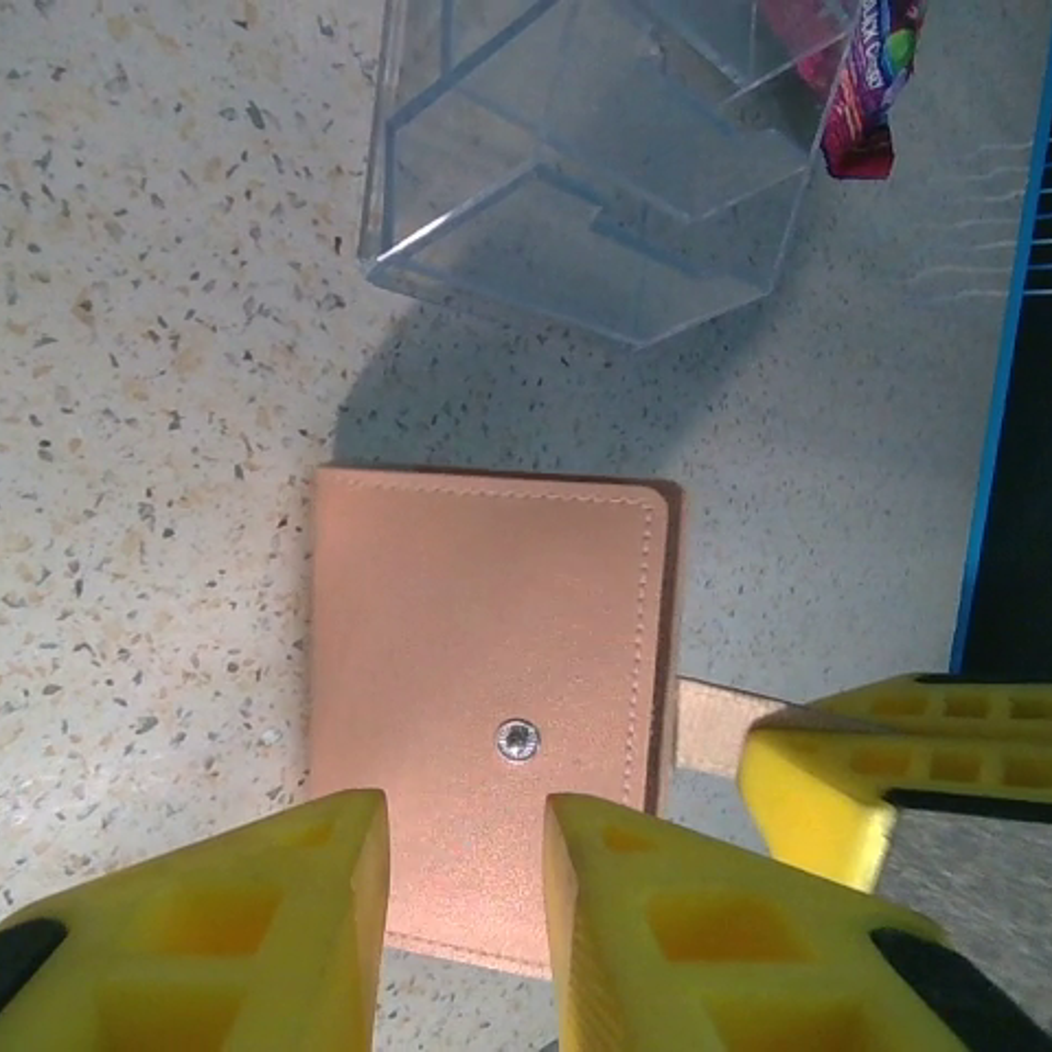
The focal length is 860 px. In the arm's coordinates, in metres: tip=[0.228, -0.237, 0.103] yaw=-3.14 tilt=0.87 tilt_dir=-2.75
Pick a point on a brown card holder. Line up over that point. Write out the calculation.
Brown card holder: pixel (485, 601)
Where the gripper would land: (93, 650)
Error right in the picture ≈ 0.059 m
Error up in the picture ≈ 0.006 m
Picture right, in the arm's axes = (cos(yaw), sin(yaw)) = (cos(-3.14), sin(-3.14)) = (-1.000, -0.002)
Picture up, in the arm's axes = (-sin(yaw), cos(yaw)) = (0.002, -1.000)
Move = error right × picture right + error up × picture up = 0.059 × (-1.000, -0.002) + 0.006 × (0.002, -1.000) = (-0.059, -0.006) m
New position = tip + move = (0.228, -0.237) + (-0.059, -0.006) = (0.169, -0.243) m
Length of the move = √((-0.059)² + (-0.006)²) = 0.059 m
Lined up before the move (within 0.02 m)? 0.059 ≥ 0.02, so no
